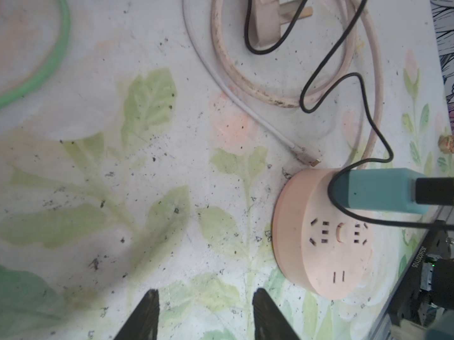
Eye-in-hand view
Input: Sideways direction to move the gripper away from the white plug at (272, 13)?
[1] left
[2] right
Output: 1
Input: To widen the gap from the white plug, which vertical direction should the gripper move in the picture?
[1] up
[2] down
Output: 2
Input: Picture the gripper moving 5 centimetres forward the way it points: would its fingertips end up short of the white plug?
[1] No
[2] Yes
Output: 2
